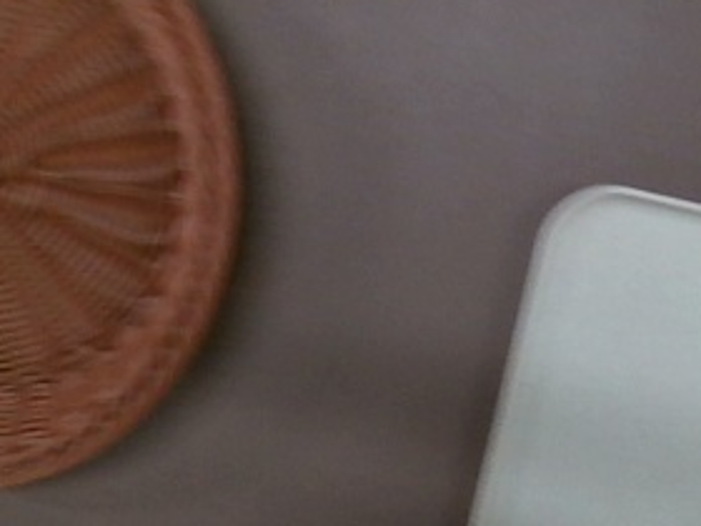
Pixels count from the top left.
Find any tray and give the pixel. (669, 424)
